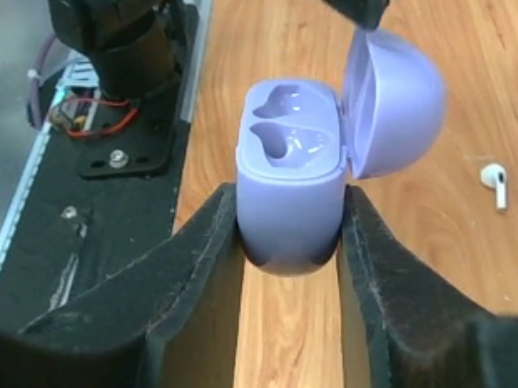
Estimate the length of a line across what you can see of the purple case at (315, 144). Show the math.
Physical size ~ 4.7 cm
Edges: (239, 229), (407, 43)
Size in the image = sqrt((407 - 239)**2 + (229 - 43)**2) = 251 px
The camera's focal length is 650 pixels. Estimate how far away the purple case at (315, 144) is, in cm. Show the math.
Distance = focal length * physical size / size in the image = 650 * 4.7 / 251 = 12.2 cm
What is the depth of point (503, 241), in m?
0.398
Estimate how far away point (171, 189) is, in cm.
46.8
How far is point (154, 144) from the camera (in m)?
0.490
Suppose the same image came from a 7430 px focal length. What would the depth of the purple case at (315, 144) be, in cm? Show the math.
Distance = focal length * physical size / size in the image = 7430 * 4.7 / 251 = 139.1 cm
